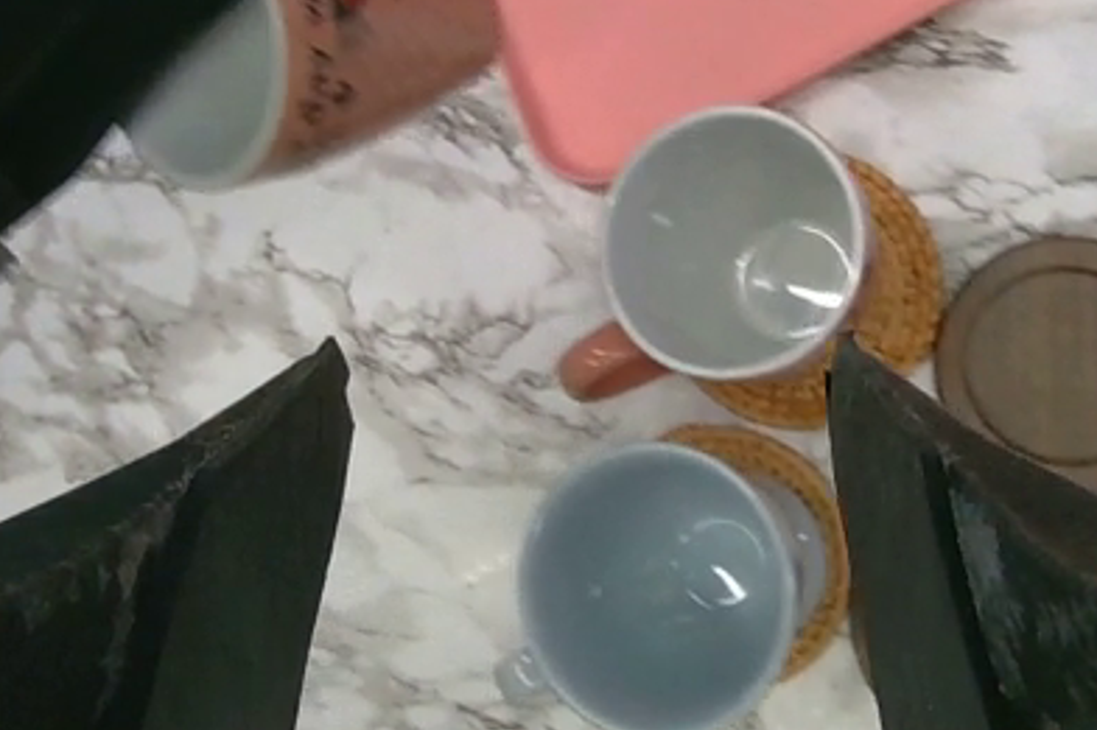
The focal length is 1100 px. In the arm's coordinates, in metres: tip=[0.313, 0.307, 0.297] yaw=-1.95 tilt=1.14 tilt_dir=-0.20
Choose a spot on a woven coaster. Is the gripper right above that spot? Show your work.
Woven coaster: pixel (787, 465)
Where the gripper would land: (892, 450)
Offset right in the picture ~ -0.038 m
Offset up in the picture ~ -0.004 m
Picture right, in the arm's axes = (cos(yaw), sin(yaw)) = (cos(-1.95), sin(-1.95)) = (-0.370, -0.929)
Picture up, in the arm's axes = (-sin(yaw), cos(yaw)) = (0.929, -0.370)
Move = offset right * picture right + offset up * picture up = -0.038 * (-0.370, -0.929) + (-0.004) * (0.929, -0.370) = (0.010, 0.037) m
New position = tip + move = (0.313, 0.307) + (0.010, 0.037) = (0.323, 0.344) m
Distance to move = sqrt(0.010**2 + 0.037**2) = 0.038 m
Lined up (within 0.02 m)? 0.038 >= 0.02, so no
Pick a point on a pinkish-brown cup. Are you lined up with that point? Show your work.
Pinkish-brown cup: pixel (365, 18)
Where the gripper would land: (892, 450)
Offset right in the picture ~ -0.079 m
Offset up in the picture ~ 0.090 m
Picture right, in the arm's axes = (cos(yaw), sin(yaw)) = (cos(-1.95), sin(-1.95)) = (-0.370, -0.929)
Picture up, in the arm's axes = (-sin(yaw), cos(yaw)) = (0.929, -0.370)
Move = offset right * picture right + offset up * picture up = -0.079 * (-0.370, -0.929) + 0.090 * (0.929, -0.370) = (0.113, 0.040) m
New position = tip + move = (0.313, 0.307) + (0.113, 0.040) = (0.426, 0.347) m
Distance to move = sqrt(0.113**2 + 0.040**2) = 0.120 m
Lined up (within 0.02 m)? 0.120 >= 0.02, so no
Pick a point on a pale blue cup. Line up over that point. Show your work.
Pale blue cup: pixel (670, 571)
Where the gripper would land: (892, 450)
Offset right in the picture ~ -0.073 m
Offset up in the picture ~ -0.041 m
Picture right, in the arm's axes = (cos(yaw), sin(yaw)) = (cos(-1.95), sin(-1.95)) = (-0.370, -0.929)
Picture up, in the arm's axes = (-sin(yaw), cos(yaw)) = (0.929, -0.370)
Move = offset right * picture right + offset up * picture up = -0.073 * (-0.370, -0.929) + (-0.041) * (0.929, -0.370) = (-0.011, 0.083) m
New position = tip + move = (0.313, 0.307) + (-0.011, 0.083) = (0.302, 0.390) m
Distance to move = sqrt((-0.011)**2 + 0.083**2) = 0.084 m
Already lined up (within 0.02 m)? 0.084 >= 0.02, so no
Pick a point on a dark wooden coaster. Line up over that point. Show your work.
Dark wooden coaster: pixel (1076, 348)
Where the gripper would land: (892, 450)
Offset right in the picture ~ 0.067 m
Offset up in the picture ~ 0.033 m
Picture right, in the arm's axes = (cos(yaw), sin(yaw)) = (cos(-1.95), sin(-1.95)) = (-0.370, -0.929)
Picture up, in the arm's axes = (-sin(yaw), cos(yaw)) = (0.929, -0.370)
Move = offset right * picture right + offset up * picture up = 0.067 * (-0.370, -0.929) + 0.033 * (0.929, -0.370) = (0.006, -0.074) m
New position = tip + move = (0.313, 0.307) + (0.006, -0.074) = (0.319, 0.233) m
Distance to move = sqrt(0.006**2 + (-0.074)**2) = 0.074 m
Already lined up (within 0.02 m)? 0.074 >= 0.02, so no
